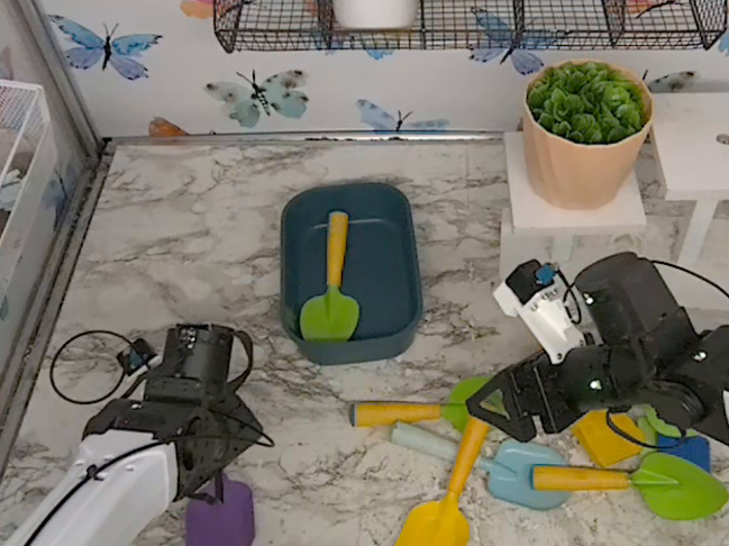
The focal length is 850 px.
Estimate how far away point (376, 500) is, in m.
0.902
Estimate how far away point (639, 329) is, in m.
0.672
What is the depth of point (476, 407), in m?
0.802
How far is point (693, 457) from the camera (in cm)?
92.6
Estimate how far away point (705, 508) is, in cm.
89.7
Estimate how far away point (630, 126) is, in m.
0.872
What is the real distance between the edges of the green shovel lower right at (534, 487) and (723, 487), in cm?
20.8
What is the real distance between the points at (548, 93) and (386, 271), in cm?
33.2
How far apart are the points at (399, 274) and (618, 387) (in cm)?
42.5
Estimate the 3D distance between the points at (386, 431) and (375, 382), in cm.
7.5
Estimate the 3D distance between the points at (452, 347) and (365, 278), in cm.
14.1
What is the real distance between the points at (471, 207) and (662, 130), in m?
0.320
